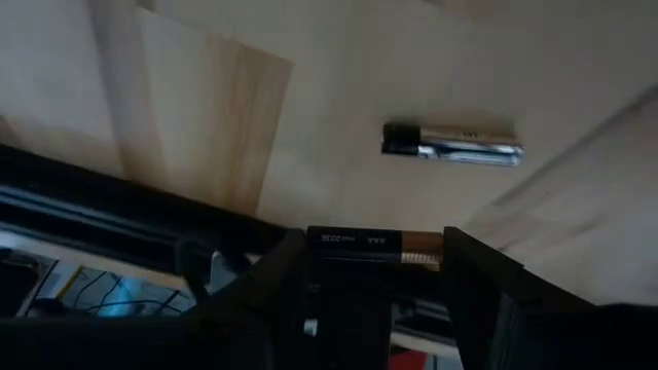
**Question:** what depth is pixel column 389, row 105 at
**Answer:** 4.2 inches.

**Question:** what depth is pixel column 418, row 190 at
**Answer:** 5.4 inches.

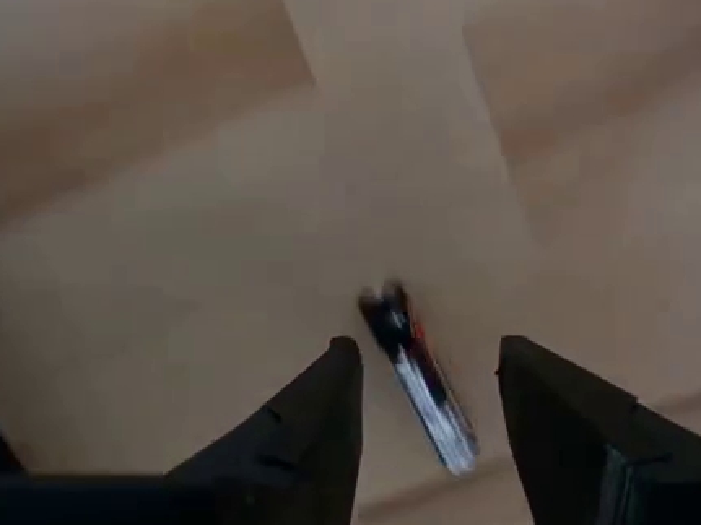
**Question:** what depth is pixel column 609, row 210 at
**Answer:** 4.2 inches.

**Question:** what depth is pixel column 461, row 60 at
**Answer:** 4.0 inches.

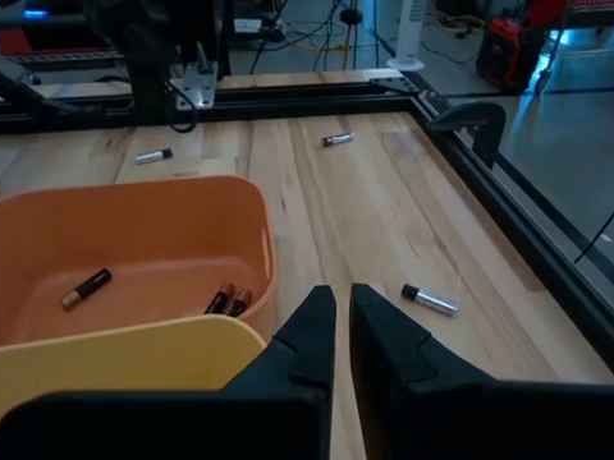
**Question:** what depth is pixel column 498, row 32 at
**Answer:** 109.1 inches.

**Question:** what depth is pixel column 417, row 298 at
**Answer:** 12.9 inches.

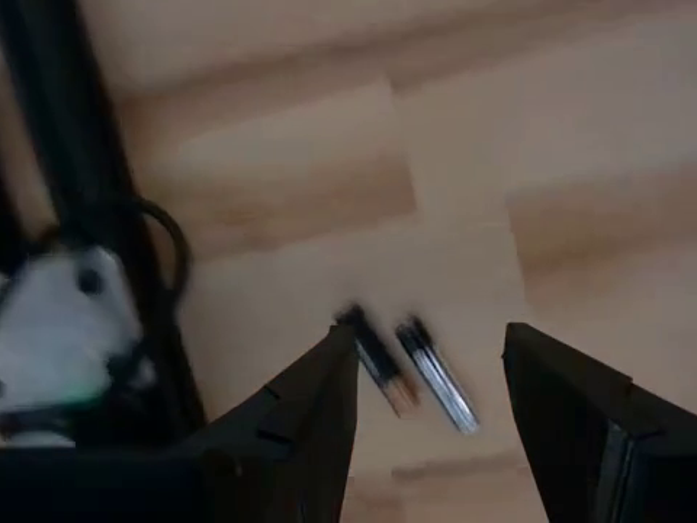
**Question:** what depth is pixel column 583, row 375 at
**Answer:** 2.9 inches.

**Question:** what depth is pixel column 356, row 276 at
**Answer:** 6.6 inches.

